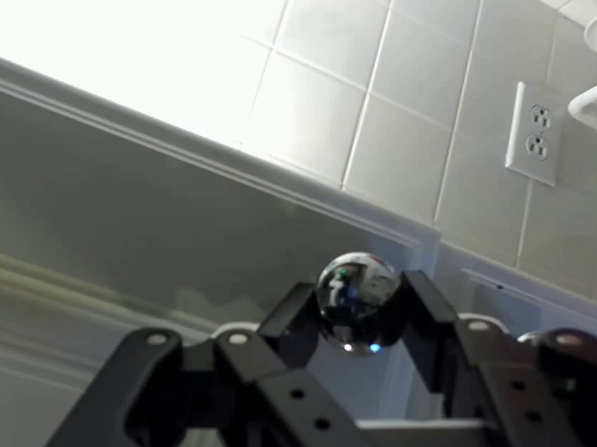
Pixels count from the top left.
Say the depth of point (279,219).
7 inches
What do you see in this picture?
A black gripper is around a shiny, round silver knob in front of a pale panelled surface, with a tiled wall and a power outlet beyond it.
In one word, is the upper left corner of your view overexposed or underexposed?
Overexposed
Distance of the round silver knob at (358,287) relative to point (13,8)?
18 inches
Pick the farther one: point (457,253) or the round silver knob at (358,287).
point (457,253)
